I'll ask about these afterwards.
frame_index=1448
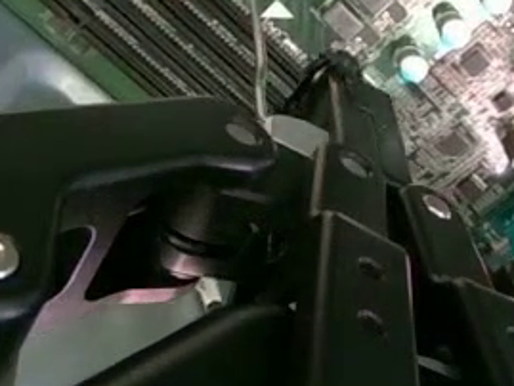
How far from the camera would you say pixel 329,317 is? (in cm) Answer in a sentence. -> Its depth is about 8.2 cm.
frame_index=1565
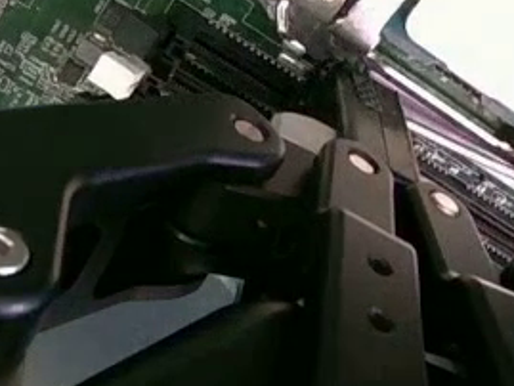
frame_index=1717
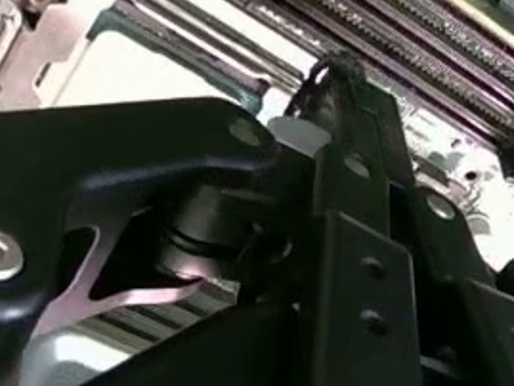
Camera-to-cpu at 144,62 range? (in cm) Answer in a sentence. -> Its depth is about 17.4 cm.
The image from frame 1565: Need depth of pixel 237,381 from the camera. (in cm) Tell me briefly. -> Maybe 7.9 cm.
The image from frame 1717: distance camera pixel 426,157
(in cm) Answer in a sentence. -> I'd say 19.5 cm.
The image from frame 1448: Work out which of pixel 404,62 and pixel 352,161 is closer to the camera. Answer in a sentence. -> Pixel 352,161 sits closer.
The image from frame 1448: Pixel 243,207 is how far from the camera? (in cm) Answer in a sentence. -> It's 11.3 cm away.
